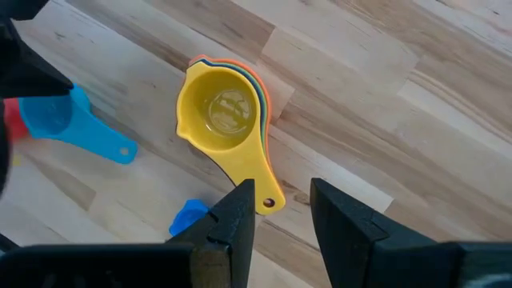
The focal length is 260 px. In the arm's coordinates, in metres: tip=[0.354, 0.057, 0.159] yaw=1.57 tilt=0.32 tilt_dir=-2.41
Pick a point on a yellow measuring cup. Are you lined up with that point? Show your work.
Yellow measuring cup: at (218, 107)
Going straight down, the gripper lands at: (305, 143)
Gap right in the image ≈ -0.085 m
Gap up in the image ≈ 0.037 m
Image right, in the arm's axes = (cos(yaw), sin(yaw)) = (cos(1.57), sin(1.57)) = (0.001, 1.000)
Image up, in the arm's axes = (-sin(yaw), cos(yaw)) = (-1.000, 0.001)
Move = gap right × image right + gap up × image up = -0.085 × (0.001, 1.000) + 0.037 × (-1.000, 0.001) = (-0.037, -0.085) m
Target = tip + move = (0.354, 0.057) + (-0.037, -0.085) = (0.317, -0.028) m
Distance to move = √((-0.037)² + (-0.085)²) = 0.093 m
Lined up (within 0.02 m)? 0.093 ≥ 0.02, so no
